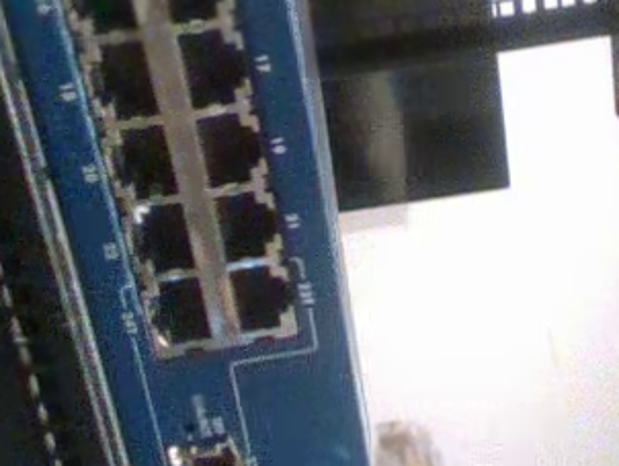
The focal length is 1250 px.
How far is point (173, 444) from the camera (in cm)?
23.6
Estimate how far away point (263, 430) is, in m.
0.238
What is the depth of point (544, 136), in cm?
280.7
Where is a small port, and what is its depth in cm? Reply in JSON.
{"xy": [246, 220], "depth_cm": 22.1}
